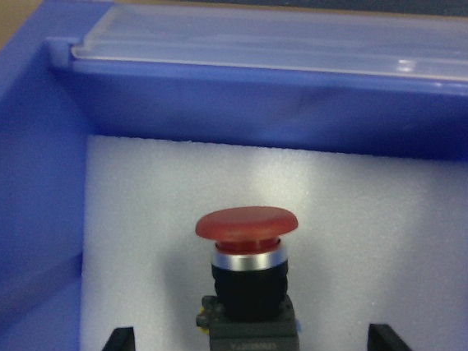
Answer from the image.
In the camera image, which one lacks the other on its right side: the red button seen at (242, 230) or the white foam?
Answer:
the white foam
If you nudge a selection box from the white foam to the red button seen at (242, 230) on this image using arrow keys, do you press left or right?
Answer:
left
